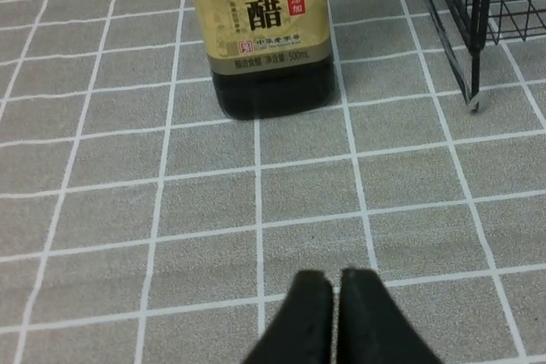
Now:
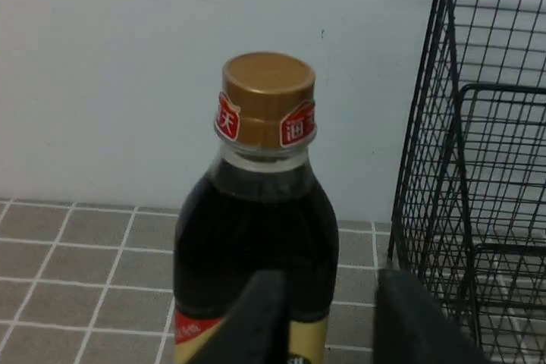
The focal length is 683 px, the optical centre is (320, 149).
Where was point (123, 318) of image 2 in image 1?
[139, 6]
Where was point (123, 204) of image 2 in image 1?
out of view
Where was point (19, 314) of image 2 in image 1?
[38, 19]
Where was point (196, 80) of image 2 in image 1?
out of view
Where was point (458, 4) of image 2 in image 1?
out of view
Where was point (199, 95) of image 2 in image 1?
out of view
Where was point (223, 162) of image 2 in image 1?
out of view
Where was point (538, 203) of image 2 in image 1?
out of view
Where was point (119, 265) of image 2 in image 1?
out of view
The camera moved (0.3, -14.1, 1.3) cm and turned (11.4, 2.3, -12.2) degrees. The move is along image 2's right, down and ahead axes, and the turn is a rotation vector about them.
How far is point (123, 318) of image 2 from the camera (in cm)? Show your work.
Same point in image 1: (139, 6)
Lens distortion: small
With the camera's turn undone = (139, 6) rotated by (-11.4, -2.3, 12.2) degrees = (134, 105)
Parallax in y = 105 - 318 = -213 px
Pixels from centre = 105 - 149 = -44 px
Depth = (focal length * move down - pixels from centre * move ahead) / parallax = (683 * (-14.1) - (-44) * 1.3) / (-213) = (-9630.3 - (-57.2)) / (-213) = -9573.1 / (-213) = 44.9 cm
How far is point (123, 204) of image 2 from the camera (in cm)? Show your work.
Same point in image 1: out of view, so can't triangulate
Depth by eye: about 55.5 cm
